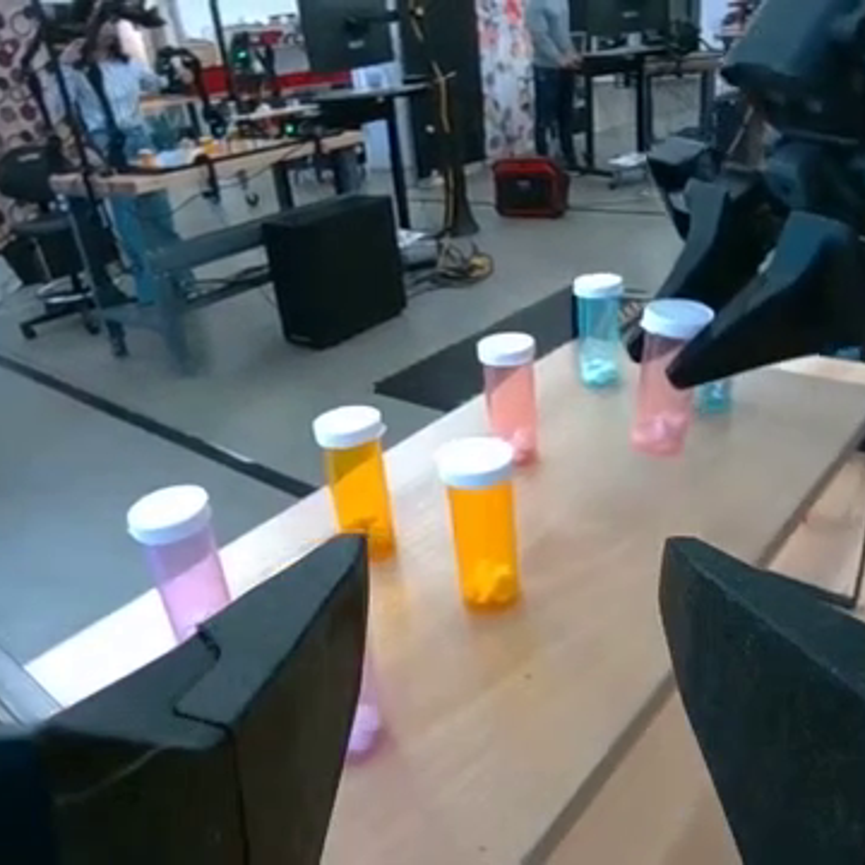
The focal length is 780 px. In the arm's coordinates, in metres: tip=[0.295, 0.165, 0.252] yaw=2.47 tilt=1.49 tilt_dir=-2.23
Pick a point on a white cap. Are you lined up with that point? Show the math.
White cap: at (169, 515)
Going straight down, the gripper lands: below the image
Gap right in the image ≈ -0.111 m
Gap up in the image ≈ 0.129 m
Image right, in the arm's axes = (cos(yaw), sin(yaw)) = (cos(2.47), sin(2.47)) = (-0.783, 0.622)
Image up, in the arm's axes = (-sin(yaw), cos(yaw)) = (-0.622, -0.783)
Move = gap right × image right + gap up × image up = -0.111 × (-0.783, 0.622) + 0.129 × (-0.622, -0.783) = (0.007, -0.170) m
Target = tip + move = (0.295, 0.165) + (0.007, -0.170) = (0.302, -0.005) m
Distance to move = √(0.007² + (-0.170)²) = 0.170 m
Lined up (within 0.02 m)? 0.170 ≥ 0.02, so no
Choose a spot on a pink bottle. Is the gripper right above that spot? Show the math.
Pink bottle: at (676, 320)
Going straight down, the gripper lands: below the image
Gap right in the image ≈ 0.071 m
Gap up in the image ≈ 0.202 m
Image right, in the arm's axes = (cos(yaw), sin(yaw)) = (cos(2.47), sin(2.47)) = (-0.783, 0.622)
Image up, in the arm's axes = (-sin(yaw), cos(yaw)) = (-0.622, -0.783)
Move = gap right × image right + gap up × image up = 0.071 × (-0.783, 0.622) + 0.202 × (-0.622, -0.783) = (-0.181, -0.114) m
Target = tip + move = (0.295, 0.165) + (-0.181, -0.114) = (0.114, 0.051) m
Distance to move = √((-0.181)² + (-0.114)²) = 0.214 m
Lined up (within 0.02 m)? 0.214 ≥ 0.02, so no
